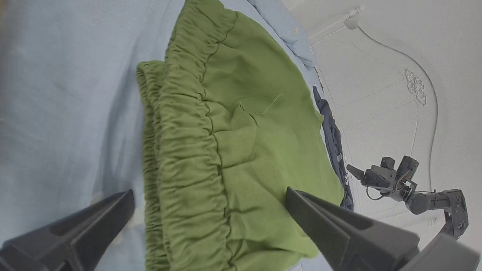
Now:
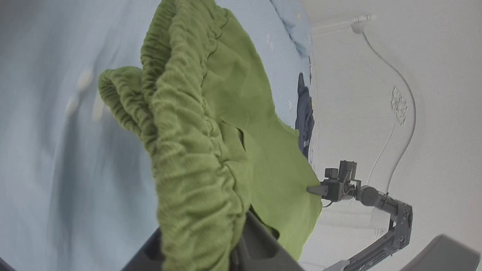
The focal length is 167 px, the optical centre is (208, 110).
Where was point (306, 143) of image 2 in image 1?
[339, 157]
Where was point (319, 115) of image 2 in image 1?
[341, 122]
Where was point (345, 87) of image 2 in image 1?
[359, 86]
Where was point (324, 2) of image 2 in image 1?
[311, 9]
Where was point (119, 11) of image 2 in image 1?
[118, 84]
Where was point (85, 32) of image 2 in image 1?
[76, 130]
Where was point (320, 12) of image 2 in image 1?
[310, 20]
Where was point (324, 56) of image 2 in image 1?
[328, 61]
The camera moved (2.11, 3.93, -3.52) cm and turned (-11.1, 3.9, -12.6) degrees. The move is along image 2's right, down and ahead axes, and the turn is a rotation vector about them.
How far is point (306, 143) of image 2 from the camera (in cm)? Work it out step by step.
Same point in image 1: (339, 157)
Lens distortion: too large to triangulate
Depth: about 67.7 cm
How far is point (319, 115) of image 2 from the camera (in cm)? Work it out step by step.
Same point in image 1: (341, 122)
Lens distortion: too large to triangulate
Depth: about 93.5 cm
